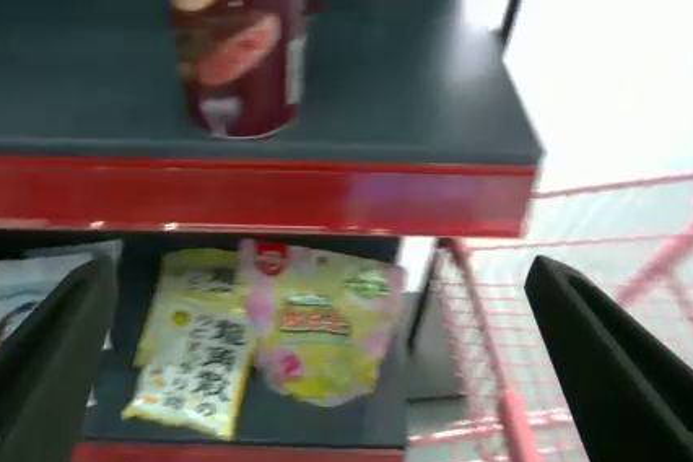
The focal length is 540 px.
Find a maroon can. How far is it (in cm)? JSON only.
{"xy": [238, 34], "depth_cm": 24.1}
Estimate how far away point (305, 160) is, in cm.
28.2
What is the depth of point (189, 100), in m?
0.28
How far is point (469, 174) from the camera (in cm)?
28.1
